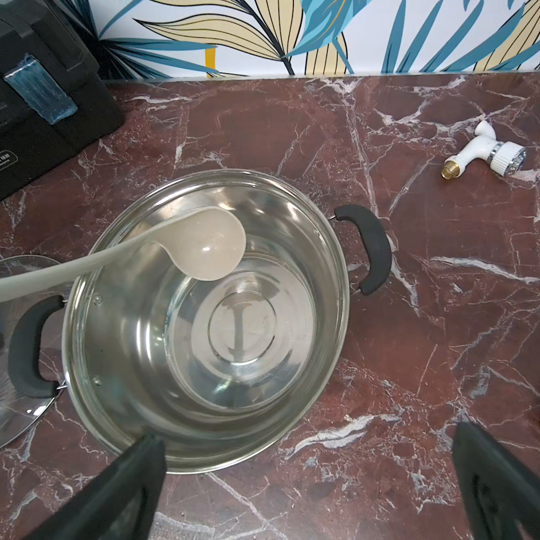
Moving straight along its axis, the tool tip reaches the level of the spoon after 0.241m.
For the fingertips to be even with the shiny round stainless-steel pot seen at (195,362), the arm must advance 0.216m.
Measured sideways from the fingers, the position of the spoon is 0.115m to the left.
To bring the tool in line with the shiny round stainless-steel pot, nudge it left.
